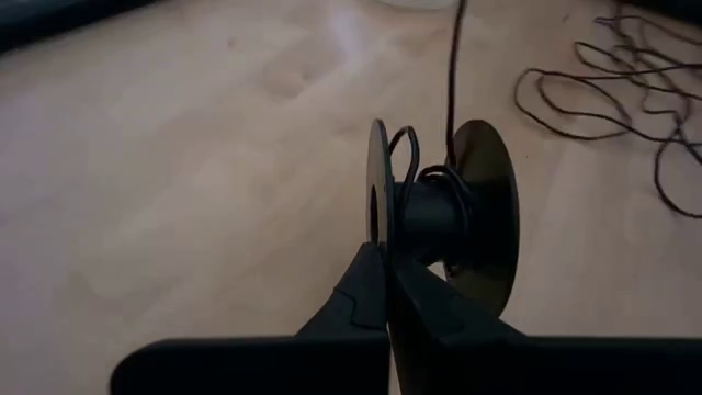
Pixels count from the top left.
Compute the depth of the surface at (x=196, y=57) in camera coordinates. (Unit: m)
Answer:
It's about 0.261 m away.
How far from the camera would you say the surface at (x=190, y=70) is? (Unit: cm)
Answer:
Around 25.1 cm.
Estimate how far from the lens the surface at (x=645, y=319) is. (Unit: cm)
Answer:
It's about 17.4 cm away.
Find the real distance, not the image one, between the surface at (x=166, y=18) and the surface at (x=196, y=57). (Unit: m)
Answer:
About 0.067 m.
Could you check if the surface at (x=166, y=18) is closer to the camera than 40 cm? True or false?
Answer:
true
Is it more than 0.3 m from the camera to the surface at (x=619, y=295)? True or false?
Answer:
false
